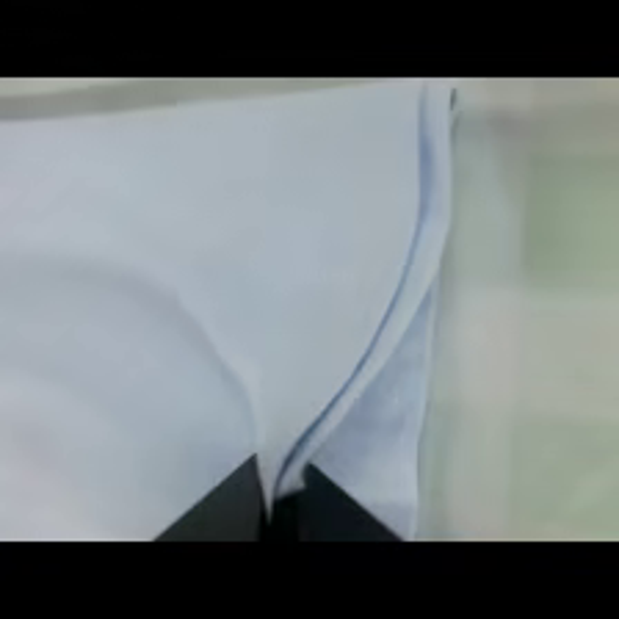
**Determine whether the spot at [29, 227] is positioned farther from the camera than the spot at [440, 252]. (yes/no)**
Yes.

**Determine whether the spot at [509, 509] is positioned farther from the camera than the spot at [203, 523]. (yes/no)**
Yes.

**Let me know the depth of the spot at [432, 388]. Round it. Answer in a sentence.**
The spot at [432, 388] sits about 23 centimeters away.

